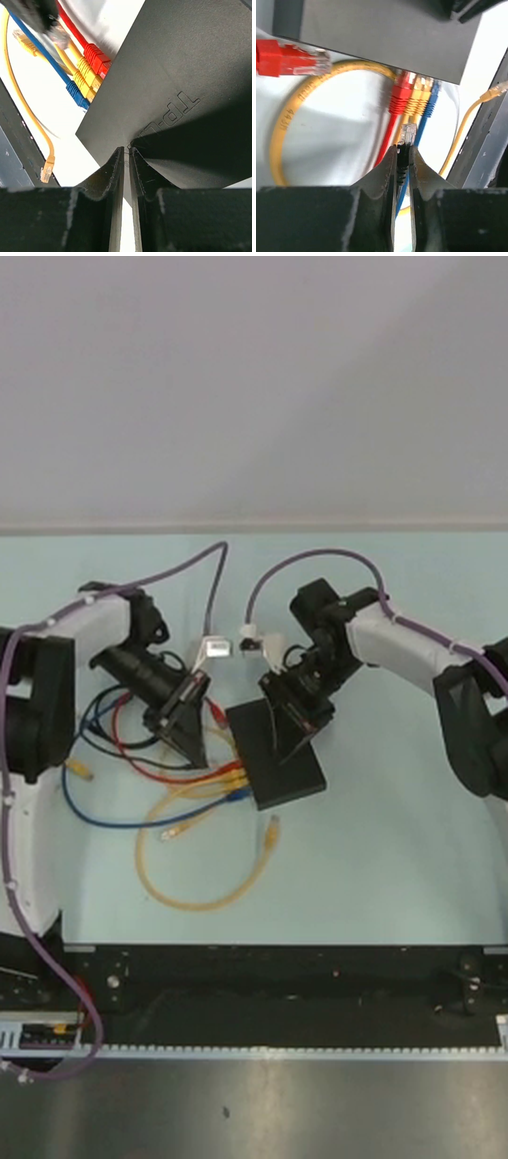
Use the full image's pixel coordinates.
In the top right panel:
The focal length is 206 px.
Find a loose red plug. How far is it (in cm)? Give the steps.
Location: (286, 56)
Edge pixels: (283, 74), (284, 44)
Apparent span = √((284 − 283)² + (74 − 44)²) = 30 px
Actual span ≈ 1.4 cm
Distance = focal length × actual span ÷ apparent span = 206 × 1.4 ÷ 30 = 9.6 cm
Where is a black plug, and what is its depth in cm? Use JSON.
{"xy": [406, 133], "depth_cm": 15.3}
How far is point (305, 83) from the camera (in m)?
0.112
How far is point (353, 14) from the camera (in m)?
0.094
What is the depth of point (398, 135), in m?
0.189
